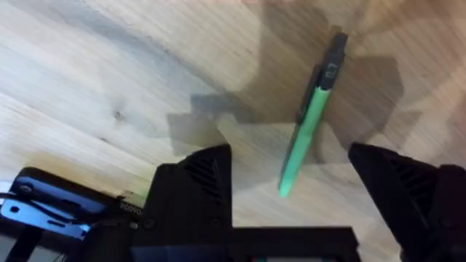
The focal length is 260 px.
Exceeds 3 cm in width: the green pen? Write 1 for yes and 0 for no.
0

